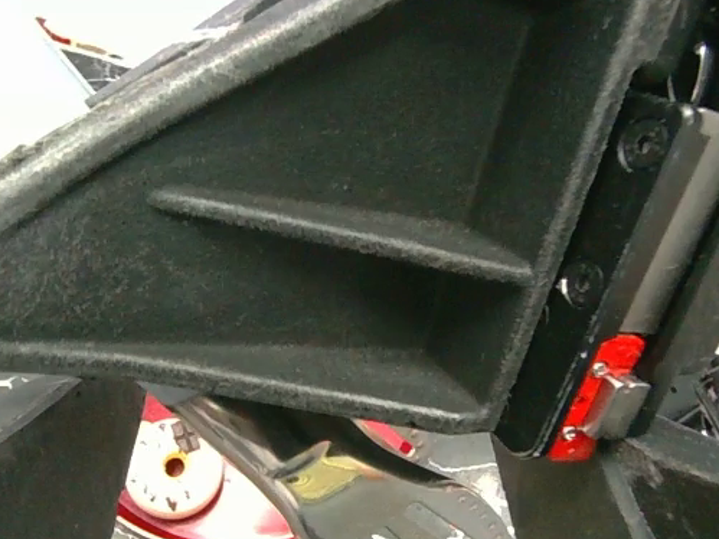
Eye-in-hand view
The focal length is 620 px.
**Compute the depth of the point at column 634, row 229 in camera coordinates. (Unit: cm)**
About 7.6 centimetres.

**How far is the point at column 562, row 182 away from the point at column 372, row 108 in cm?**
Looks like 2.5 centimetres.

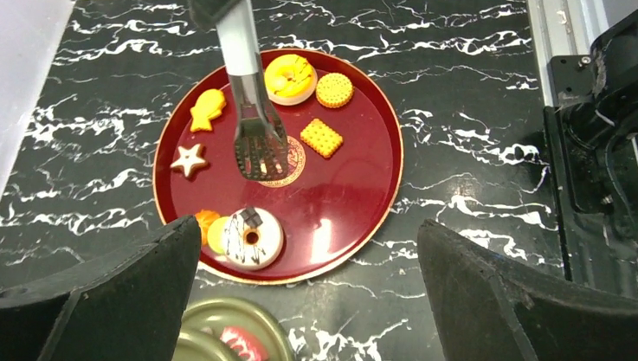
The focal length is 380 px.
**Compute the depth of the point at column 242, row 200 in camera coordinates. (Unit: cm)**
About 45.3 centimetres.

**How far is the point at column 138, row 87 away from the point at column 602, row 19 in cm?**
Looks like 63.6 centimetres.

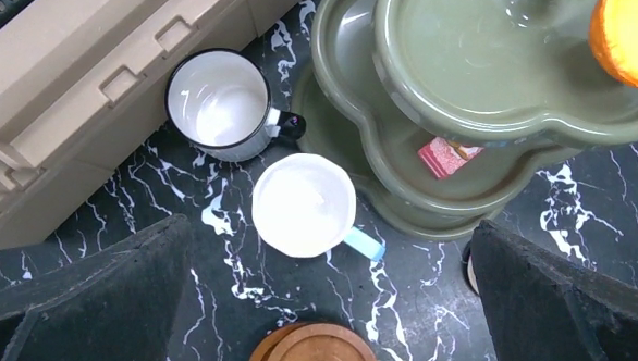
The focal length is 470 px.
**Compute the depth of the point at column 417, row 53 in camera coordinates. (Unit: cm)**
About 24.5 centimetres.

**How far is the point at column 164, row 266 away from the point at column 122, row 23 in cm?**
Looks like 22.0 centimetres.

